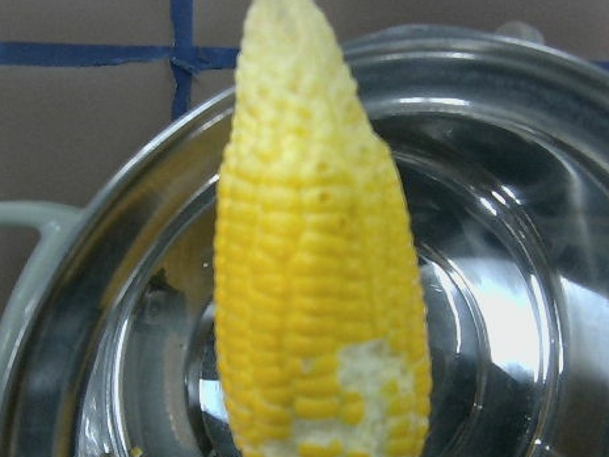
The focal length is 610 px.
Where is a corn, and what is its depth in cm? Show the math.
Pixel: (322, 352)
Opposite edges: (215, 292), (418, 274)
Apparent size = sqrt((418 - 215)^2 + (292 - 274)^2) = 204 px
True size ≈ 4.3 cm
Depth = focal length * true size / apparent size = 610 * 4.3 / 204 = 12.9 cm
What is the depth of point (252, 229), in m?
0.121
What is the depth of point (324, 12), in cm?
27.9
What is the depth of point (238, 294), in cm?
12.5
